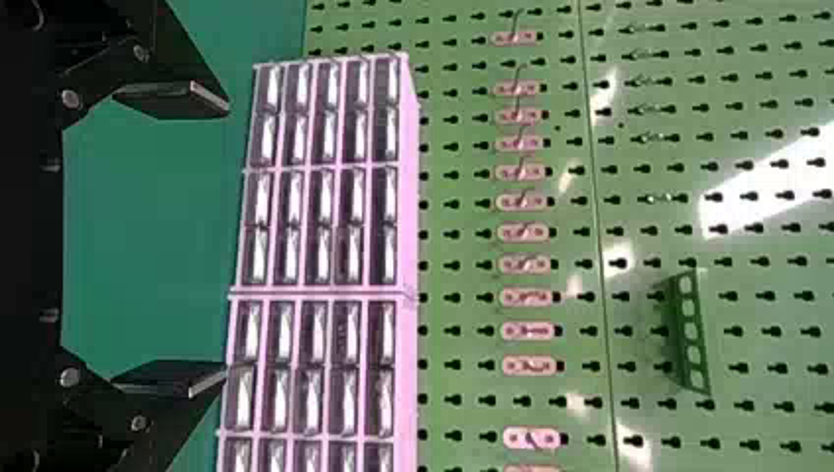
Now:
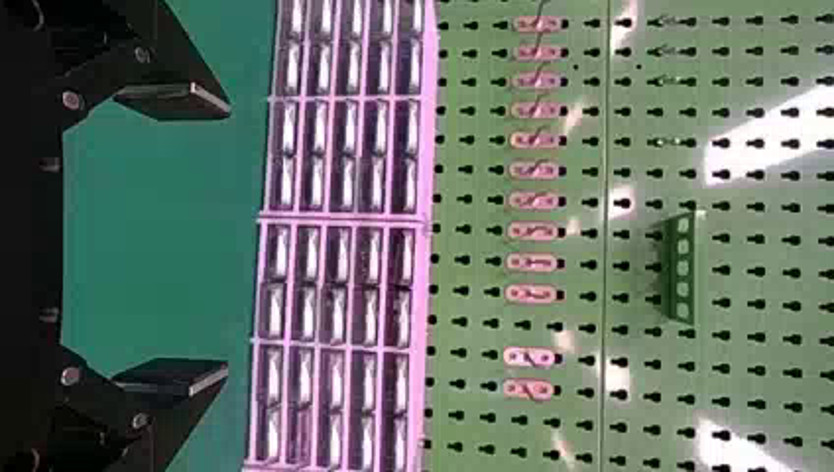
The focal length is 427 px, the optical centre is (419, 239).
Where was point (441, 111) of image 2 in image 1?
[424, 176]
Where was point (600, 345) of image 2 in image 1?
[610, 421]
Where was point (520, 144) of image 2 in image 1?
[506, 207]
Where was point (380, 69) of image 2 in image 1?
[356, 138]
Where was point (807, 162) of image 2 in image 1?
[806, 213]
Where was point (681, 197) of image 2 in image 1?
[680, 254]
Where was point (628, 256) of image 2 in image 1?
[630, 320]
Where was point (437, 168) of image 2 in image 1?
[422, 234]
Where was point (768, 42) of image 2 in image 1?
[746, 97]
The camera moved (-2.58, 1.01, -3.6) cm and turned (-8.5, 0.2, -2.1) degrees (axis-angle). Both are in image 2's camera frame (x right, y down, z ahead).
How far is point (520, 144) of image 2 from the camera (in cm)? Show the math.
Match in image 1: (506, 207)
Lens distortion: small
Corrected for the turn = (506, 207) rotated by (8.5, -0.2, 2.1) degrees = (509, 145)
Disparity in x = 509 - 520 = -11 px
Pixels from centre = 509 - 419 = 90 px
Depth = (focal length * move right - pixels from centre * move ahead) / disparity = (427 * (-2.58) - 90 * (-3.6)) / (-11) = (-1101.66 - (-324)) / (-11) = -777.66 / (-11) = 70.7 cm
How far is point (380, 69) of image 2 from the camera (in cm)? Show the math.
Match in image 1: (356, 138)
Lens distortion: small
Corrected for the turn = (356, 138) rotated by (8.5, -0.2, 2.1) degrees = (357, 66)
Disparity in x = 357 - 380 = -23 px
Pixels from centre = 357 - 419 = -62 px
Depth = (focal length * move right - pixels from centre * move ahead) / disparity = (427 * (-2.58) - (-62) * (-3.6)) / (-23) = (-1101.66 - 223.2) / (-23) = -1324.86 / (-23) = 57.6 cm
